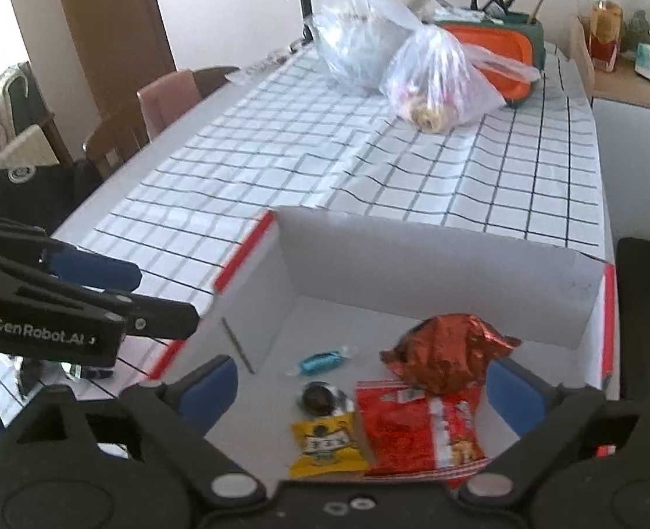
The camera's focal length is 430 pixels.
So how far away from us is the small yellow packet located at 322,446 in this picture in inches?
I'd estimate 11.5 inches.
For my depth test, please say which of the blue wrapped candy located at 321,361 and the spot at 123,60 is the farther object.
The spot at 123,60 is farther.
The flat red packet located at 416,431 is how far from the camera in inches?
I'd say 11.0 inches.
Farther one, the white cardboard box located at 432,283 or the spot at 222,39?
Looks like the spot at 222,39.
